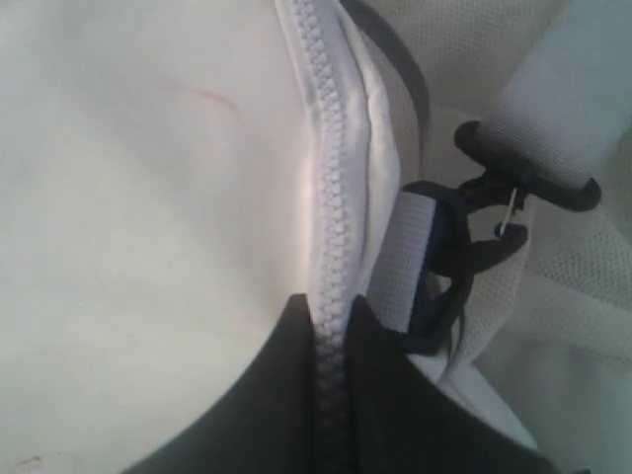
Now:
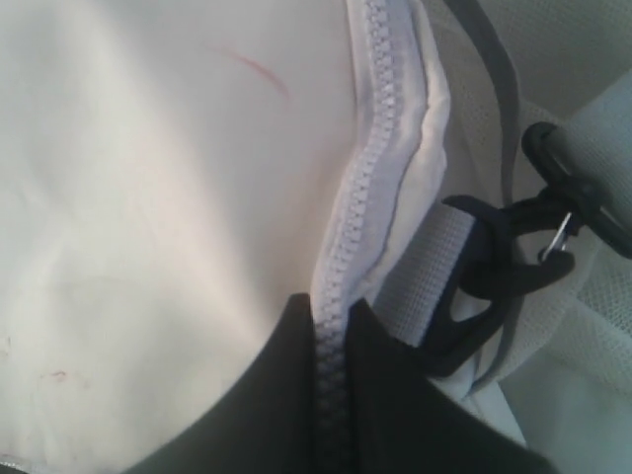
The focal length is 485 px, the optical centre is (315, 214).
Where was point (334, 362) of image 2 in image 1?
on the gripper
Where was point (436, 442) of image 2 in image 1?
on the gripper
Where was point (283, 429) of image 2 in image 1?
on the gripper
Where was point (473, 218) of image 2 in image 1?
moved
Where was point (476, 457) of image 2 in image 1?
on the gripper
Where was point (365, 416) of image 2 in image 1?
on the gripper
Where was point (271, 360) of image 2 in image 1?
on the gripper
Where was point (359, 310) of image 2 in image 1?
on the gripper
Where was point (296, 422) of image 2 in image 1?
on the gripper
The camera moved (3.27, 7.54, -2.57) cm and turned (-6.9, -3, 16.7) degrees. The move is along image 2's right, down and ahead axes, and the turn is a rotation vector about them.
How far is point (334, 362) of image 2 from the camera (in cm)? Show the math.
Match in image 1: it moves with the camera, so can't triangulate
Estimated depth ~ 9.2 cm
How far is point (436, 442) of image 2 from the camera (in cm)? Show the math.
Match in image 1: it moves with the camera, so can't triangulate
Estimated depth ~ 6.2 cm
